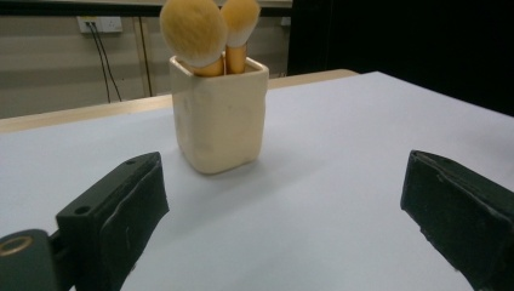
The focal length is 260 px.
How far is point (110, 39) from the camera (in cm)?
123.5
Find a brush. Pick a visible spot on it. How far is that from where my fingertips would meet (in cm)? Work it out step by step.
Where the fingertips would meet: pixel (279, 163), depth: about 11.4 cm
Brush: pixel (193, 27), depth: about 17.1 cm
Forward = object depth - fingertip depth = 17.1 - 11.4 = 5.7 cm
Right of the fingertips: about -5.1 cm
Down from the fingertips: about -8.5 cm
Total distance = sqrt(forward^2 + right^2 + down^2) = sqrt(5.7^2 + (-5.1)^2 + (-8.5)^2) = 11.4 cm
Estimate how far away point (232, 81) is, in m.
0.233
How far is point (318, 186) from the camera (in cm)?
28.4
